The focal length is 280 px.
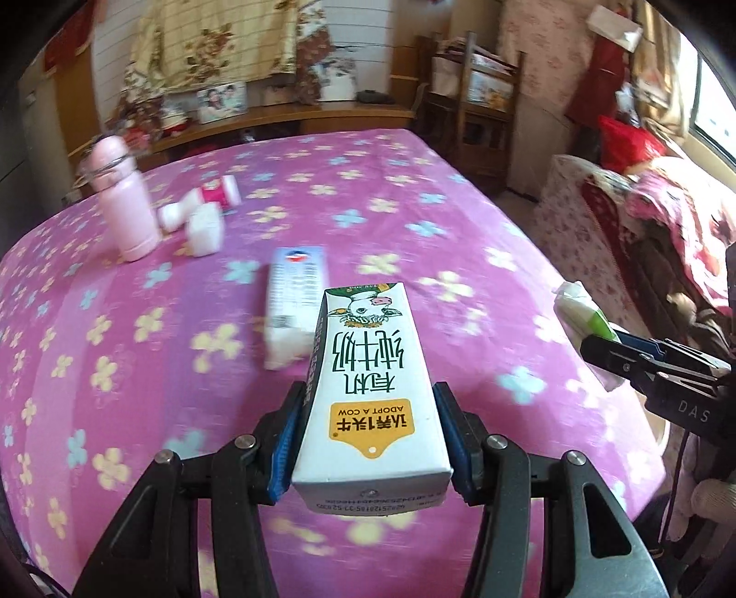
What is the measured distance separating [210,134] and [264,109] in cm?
34.3

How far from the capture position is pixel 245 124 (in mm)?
998

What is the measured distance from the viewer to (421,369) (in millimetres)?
100

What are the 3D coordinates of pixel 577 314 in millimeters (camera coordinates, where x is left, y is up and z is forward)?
(-136, 1, 146)

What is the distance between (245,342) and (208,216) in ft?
0.533

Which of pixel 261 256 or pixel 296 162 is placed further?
pixel 296 162

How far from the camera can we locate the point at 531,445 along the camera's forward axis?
0.554 feet

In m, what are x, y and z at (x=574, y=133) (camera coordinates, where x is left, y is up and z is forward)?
(-1.165, 1.026, 1.002)

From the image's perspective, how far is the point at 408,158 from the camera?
498 mm

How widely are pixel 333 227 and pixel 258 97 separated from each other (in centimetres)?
144.8

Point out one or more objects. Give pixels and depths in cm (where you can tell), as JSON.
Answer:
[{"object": "milk carton", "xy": [368, 387], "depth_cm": 9.4}, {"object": "pink flask", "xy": [122, 203]}, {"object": "flat box", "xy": [295, 304], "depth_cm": 21.7}]

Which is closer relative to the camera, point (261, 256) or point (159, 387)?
point (159, 387)

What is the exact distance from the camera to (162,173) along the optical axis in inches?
18.73

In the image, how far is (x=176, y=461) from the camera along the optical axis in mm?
61

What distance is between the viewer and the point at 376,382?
95 mm

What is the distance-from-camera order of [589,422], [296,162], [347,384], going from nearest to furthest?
1. [347,384]
2. [589,422]
3. [296,162]

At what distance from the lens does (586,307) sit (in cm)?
14.2

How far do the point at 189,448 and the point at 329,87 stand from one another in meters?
1.676
